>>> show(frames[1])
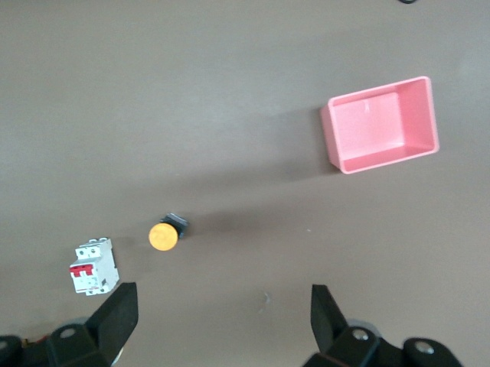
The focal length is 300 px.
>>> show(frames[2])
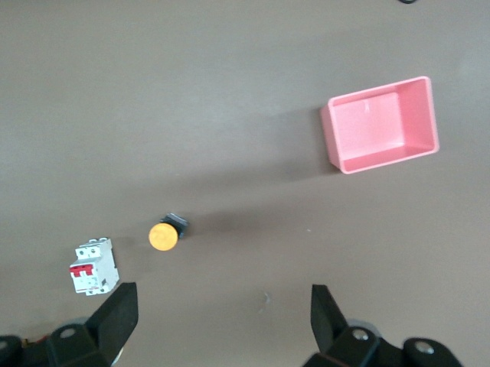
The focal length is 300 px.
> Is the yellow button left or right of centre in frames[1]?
Left.
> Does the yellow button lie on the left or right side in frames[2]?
Left.
